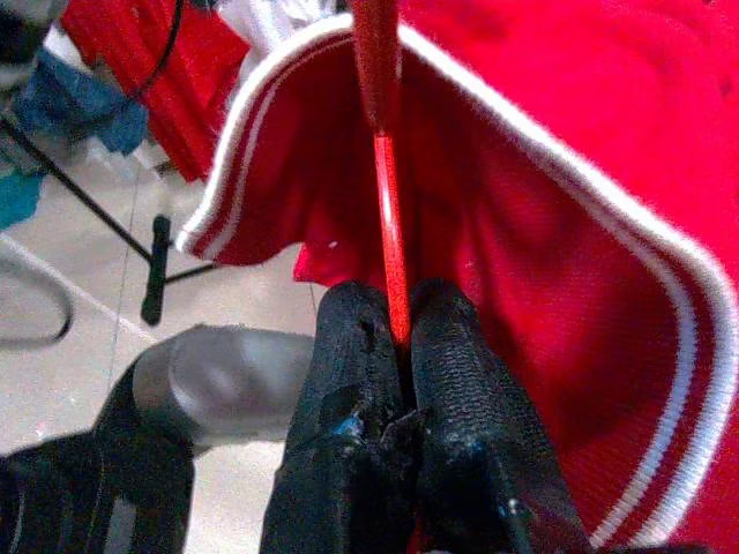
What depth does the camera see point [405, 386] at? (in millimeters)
74 mm.
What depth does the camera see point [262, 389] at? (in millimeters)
391 mm.
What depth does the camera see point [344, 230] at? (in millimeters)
152 mm.
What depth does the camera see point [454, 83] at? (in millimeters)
86 mm.
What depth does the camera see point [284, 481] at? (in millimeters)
59 mm.
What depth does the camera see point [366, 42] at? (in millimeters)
75 mm.
